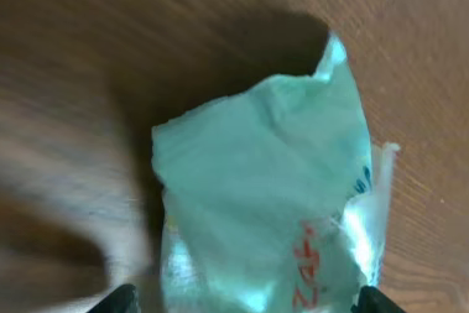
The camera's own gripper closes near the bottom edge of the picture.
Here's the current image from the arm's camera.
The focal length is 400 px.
the mint wipes pack at (274, 173) depth along approach from the fingertips (mm):
10
TCP lateral offset to the mint wipes pack at (274, 173) (mm; positive means right):
7
